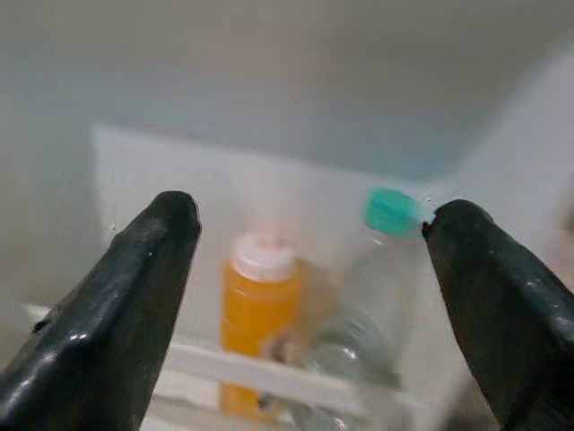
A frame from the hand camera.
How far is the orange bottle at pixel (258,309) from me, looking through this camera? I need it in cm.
23
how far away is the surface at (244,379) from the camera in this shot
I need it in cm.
23
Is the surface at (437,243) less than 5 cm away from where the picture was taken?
No
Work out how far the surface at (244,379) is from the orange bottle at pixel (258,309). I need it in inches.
2
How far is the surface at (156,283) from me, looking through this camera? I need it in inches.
3
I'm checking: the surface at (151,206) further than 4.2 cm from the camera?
Yes
